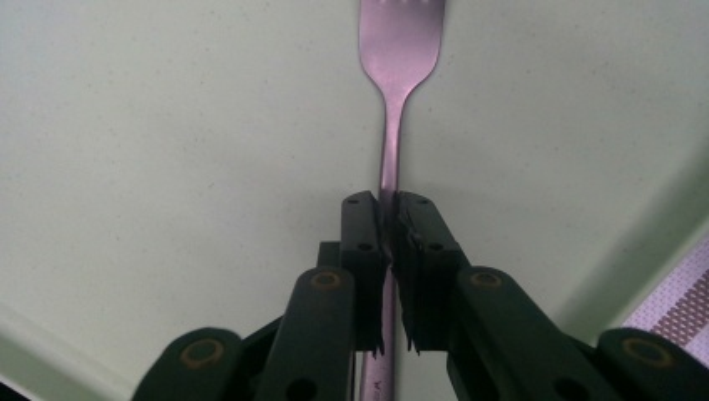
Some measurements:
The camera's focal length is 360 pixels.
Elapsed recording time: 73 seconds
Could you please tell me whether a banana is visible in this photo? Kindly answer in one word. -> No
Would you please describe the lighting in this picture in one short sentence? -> The lighting is soft and somewhat dim.
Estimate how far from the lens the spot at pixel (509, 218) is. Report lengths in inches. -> 4.5
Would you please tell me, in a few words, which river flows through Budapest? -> The Danube River
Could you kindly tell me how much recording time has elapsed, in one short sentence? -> The elapsed recording time is 73 seconds.
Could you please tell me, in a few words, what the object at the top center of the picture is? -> A pinkish-purple fork
